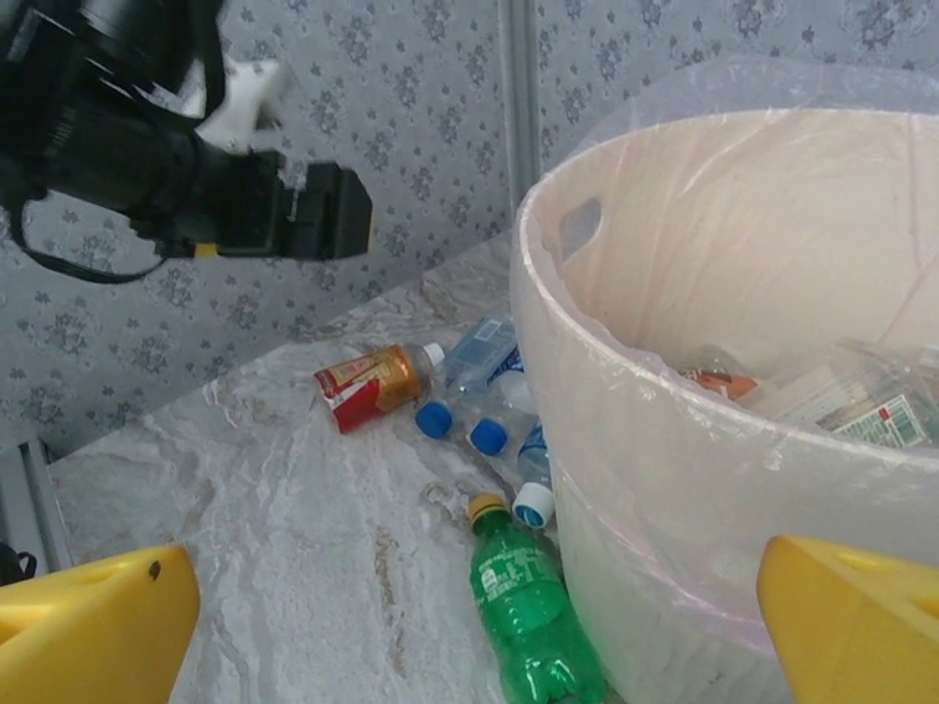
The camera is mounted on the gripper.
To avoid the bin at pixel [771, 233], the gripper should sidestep left.
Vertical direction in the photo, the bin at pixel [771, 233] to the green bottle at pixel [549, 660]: down.
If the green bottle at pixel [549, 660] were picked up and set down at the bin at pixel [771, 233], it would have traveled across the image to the right.
